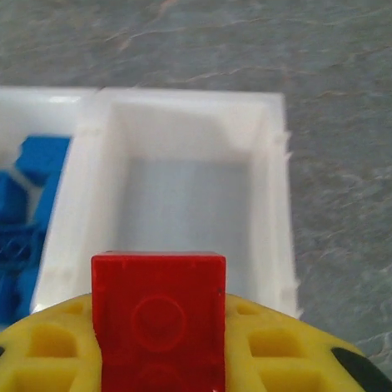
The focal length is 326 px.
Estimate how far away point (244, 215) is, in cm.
25.3
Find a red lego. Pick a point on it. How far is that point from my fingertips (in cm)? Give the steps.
Where the fingertips would meet: at (167, 311), depth ≈ 9.3 cm
Red lego: at (158, 312), depth ≈ 6.6 cm
Ahead = object depth − fingertip depth = 6.6 − 9.3 = -2.7 cm
Right of the fingertips ≈ -0.2 cm
Down from the fingertips ≈ -1.0 cm
Distance = √(ahead² + right² + down²) = √((-2.7)² + (-0.2)² + (-1.0)²) = 2.9 cm
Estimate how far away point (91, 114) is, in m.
0.21
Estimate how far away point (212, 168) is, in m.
0.27
